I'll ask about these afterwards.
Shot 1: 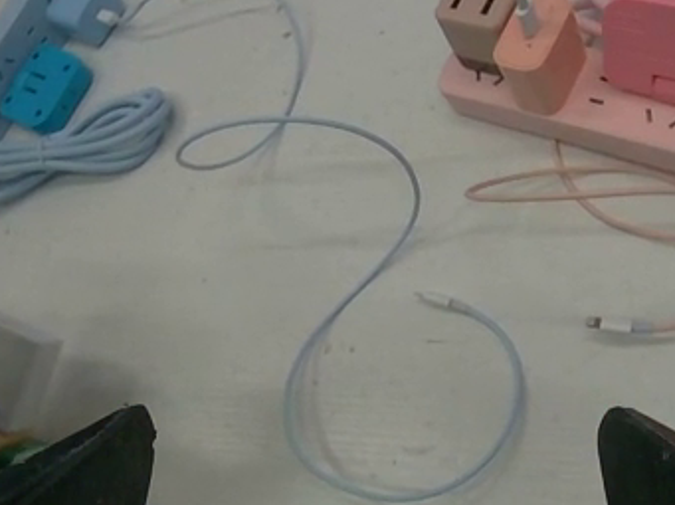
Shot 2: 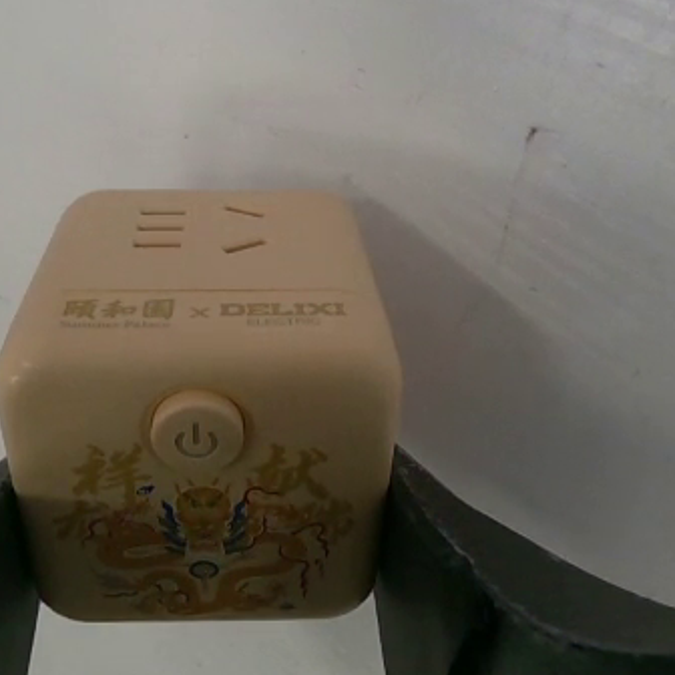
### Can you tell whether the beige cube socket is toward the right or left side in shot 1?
right

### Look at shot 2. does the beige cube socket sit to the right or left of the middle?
left

